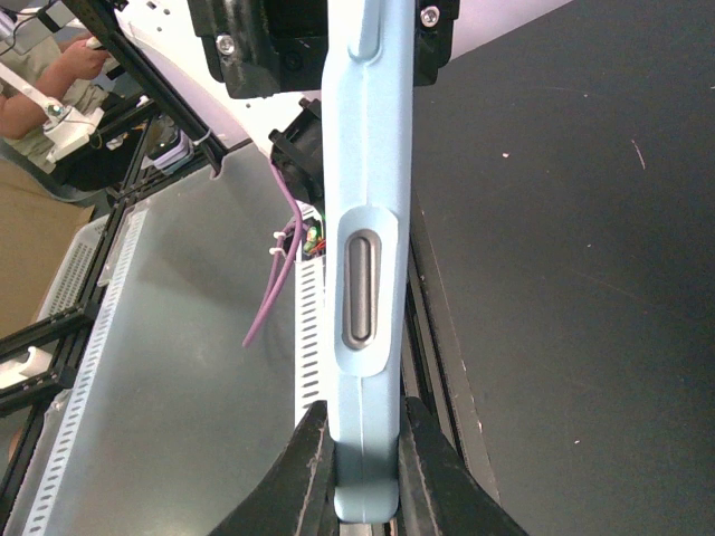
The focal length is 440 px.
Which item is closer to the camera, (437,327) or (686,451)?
(686,451)

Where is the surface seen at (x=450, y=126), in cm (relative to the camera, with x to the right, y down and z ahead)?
(12.8, -18.8, 57.3)

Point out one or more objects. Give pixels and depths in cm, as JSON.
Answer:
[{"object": "phone case", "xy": [363, 223], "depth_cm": 6.7}]

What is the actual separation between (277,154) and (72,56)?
105.1cm

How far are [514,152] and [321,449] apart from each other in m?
0.493

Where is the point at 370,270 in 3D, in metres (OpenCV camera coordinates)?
(0.003, 0.000, 0.069)

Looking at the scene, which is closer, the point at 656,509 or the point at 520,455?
the point at 656,509

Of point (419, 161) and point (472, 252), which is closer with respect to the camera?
point (472, 252)

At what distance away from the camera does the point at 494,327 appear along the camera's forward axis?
388mm

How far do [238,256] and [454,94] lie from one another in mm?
379

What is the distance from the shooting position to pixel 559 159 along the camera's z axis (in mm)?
462

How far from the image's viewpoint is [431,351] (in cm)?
40.4

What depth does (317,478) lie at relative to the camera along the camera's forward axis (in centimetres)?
6.2

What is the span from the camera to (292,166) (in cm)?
43.9

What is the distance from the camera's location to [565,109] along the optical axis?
497 millimetres

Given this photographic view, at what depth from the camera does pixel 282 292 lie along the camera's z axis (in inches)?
21.15

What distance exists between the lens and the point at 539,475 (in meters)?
0.309

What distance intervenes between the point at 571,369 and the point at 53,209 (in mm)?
2723
